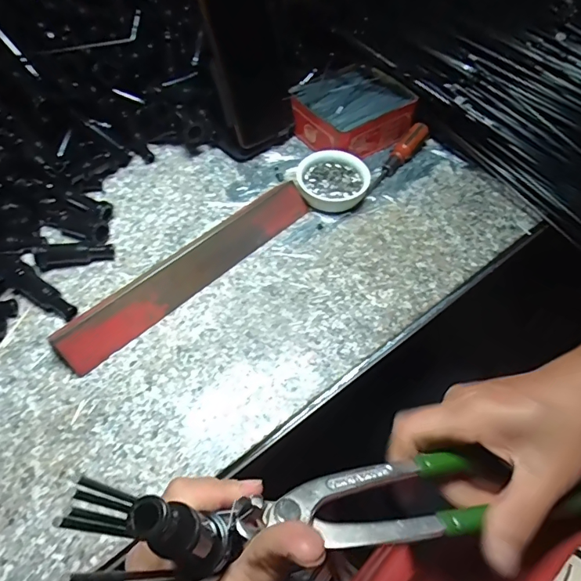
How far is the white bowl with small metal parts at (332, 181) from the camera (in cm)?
46.1
